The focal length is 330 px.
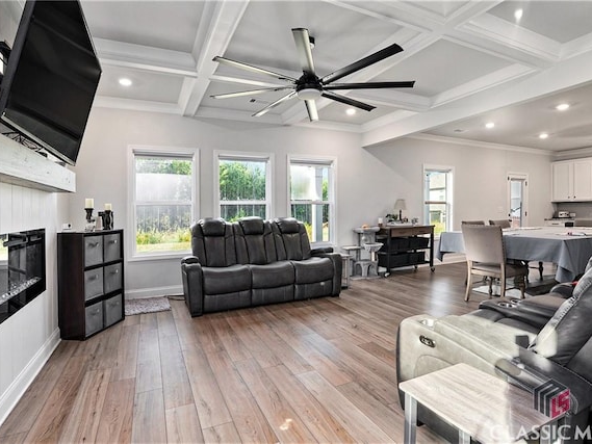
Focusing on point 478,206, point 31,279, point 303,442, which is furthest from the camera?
point 478,206

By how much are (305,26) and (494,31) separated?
64.3 inches

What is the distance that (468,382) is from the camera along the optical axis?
130cm

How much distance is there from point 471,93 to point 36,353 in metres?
5.36

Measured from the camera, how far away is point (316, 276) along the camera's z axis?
14.8 ft

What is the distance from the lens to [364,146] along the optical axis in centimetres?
645

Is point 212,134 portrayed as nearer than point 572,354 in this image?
No

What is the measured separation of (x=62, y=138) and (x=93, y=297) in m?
1.67

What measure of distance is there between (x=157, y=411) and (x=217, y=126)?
4181 millimetres

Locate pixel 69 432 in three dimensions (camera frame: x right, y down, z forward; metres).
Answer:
(-1.27, 1.17, 1.81)

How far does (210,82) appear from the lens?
13.1ft

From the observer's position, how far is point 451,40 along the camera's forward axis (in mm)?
2912

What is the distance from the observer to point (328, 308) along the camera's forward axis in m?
4.16

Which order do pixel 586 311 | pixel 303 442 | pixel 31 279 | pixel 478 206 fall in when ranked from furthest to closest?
pixel 478 206
pixel 31 279
pixel 303 442
pixel 586 311

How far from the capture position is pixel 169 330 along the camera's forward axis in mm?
3406

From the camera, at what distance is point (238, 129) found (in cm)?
535

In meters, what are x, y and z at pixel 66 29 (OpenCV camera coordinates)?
(-1.33, -1.11, 1.87)

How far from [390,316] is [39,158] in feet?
11.8

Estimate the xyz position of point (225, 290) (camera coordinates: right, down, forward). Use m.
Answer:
(-0.86, 0.83, 3.95)

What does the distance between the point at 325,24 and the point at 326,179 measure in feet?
11.5

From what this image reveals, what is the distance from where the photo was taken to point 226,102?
487 centimetres

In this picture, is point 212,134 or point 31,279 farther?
point 212,134

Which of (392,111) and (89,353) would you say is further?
(392,111)
